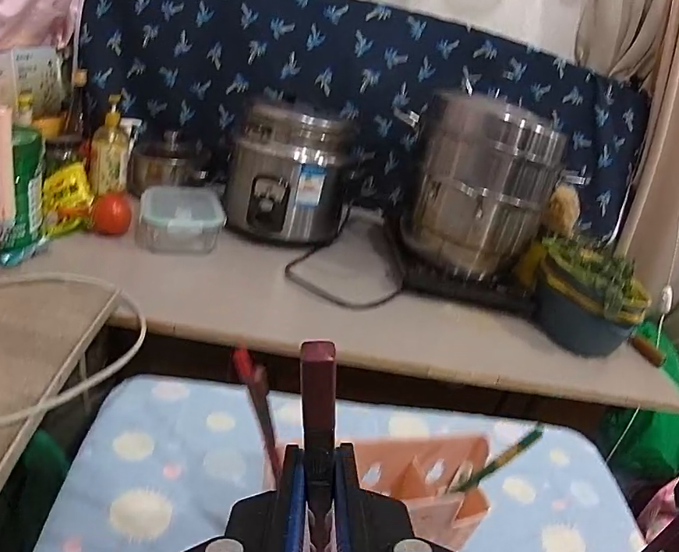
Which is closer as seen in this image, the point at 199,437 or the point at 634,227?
the point at 199,437

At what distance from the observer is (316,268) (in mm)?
880

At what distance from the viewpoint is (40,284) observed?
0.583 m

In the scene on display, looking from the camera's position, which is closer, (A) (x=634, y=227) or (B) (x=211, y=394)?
(B) (x=211, y=394)

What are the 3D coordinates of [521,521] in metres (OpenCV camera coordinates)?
(0.212, 0.274, 0.467)

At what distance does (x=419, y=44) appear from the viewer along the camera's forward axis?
1.020 m

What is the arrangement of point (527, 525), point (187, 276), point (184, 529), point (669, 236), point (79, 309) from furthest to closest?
point (669, 236)
point (187, 276)
point (79, 309)
point (527, 525)
point (184, 529)

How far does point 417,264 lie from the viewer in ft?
2.908

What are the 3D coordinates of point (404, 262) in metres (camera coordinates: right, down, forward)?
(0.121, -0.027, 0.894)

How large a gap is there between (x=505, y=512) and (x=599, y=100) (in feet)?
3.404

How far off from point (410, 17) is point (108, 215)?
782 millimetres

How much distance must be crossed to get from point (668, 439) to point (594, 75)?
2.984ft

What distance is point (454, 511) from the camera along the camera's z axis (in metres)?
0.319

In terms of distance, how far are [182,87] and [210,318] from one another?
2.272 feet

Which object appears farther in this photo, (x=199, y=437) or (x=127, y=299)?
(x=127, y=299)

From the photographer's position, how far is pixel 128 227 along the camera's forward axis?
839mm

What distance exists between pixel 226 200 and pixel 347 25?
49.7cm

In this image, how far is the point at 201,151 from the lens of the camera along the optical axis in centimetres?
104.9

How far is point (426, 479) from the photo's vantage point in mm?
388

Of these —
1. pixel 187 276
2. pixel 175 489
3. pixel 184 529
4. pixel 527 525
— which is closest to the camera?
pixel 184 529

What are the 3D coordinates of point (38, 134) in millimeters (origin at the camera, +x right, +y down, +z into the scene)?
(-469, -239, 629)

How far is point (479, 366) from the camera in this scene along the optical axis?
27.87 inches

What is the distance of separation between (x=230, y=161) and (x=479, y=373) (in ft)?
1.959
